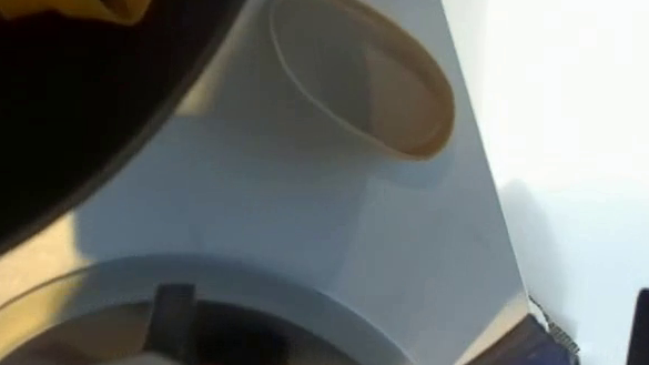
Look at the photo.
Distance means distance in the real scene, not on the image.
The straight-line distance between the spot at 291,265 and the spot at 87,156 is 105 mm.
The picture puts the spot at 154,174 at a depth of 204 mm.
The spot at 527,256 sits deeper in the scene than the spot at 42,138, by 568 mm.
A straight line from the spot at 527,256 to the spot at 611,225 would be 76 mm long.
